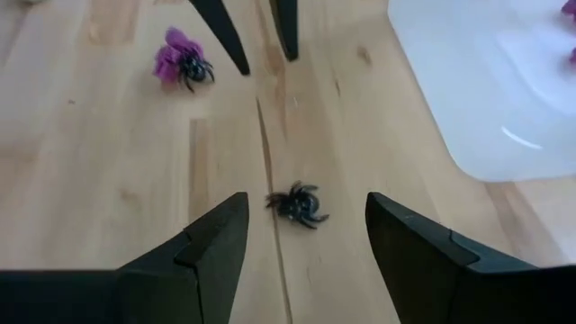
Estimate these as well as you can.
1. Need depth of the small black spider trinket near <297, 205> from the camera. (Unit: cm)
15 centimetres
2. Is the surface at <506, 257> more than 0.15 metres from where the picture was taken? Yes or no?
no
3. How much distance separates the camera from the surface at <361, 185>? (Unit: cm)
16 centimetres
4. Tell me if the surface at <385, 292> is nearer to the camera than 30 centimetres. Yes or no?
yes
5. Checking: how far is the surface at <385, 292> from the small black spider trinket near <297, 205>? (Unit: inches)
2 inches
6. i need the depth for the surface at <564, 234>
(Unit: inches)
6 inches
